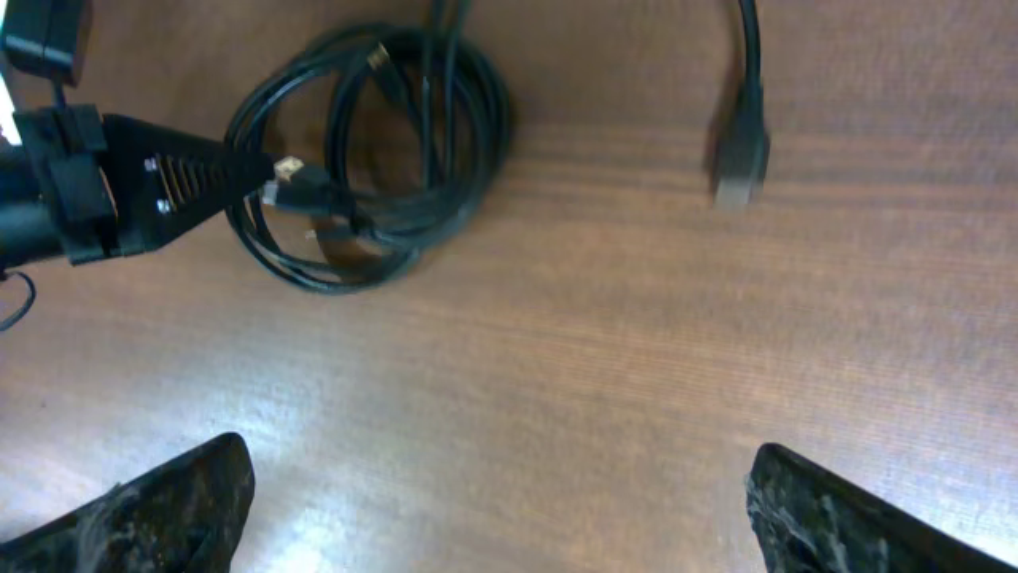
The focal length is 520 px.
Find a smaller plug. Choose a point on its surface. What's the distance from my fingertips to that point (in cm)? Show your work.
Where the fingertips would meet: pixel (503, 474), depth ≈ 9.5 cm
Smaller plug: pixel (740, 159), depth ≈ 22.4 cm
Forward = object depth - fingertip depth = 22.4 - 9.5 = 12.9 cm
Right of the fingertips ≈ 10.3 cm
Down from the fingertips ≈ -8.9 cm
Distance = √(forward² + right² + down²) = √(12.9² + 10.3² + (-8.9)²) = 18.8 cm
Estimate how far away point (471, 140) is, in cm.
27.0
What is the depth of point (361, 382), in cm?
29.9
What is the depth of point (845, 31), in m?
0.211
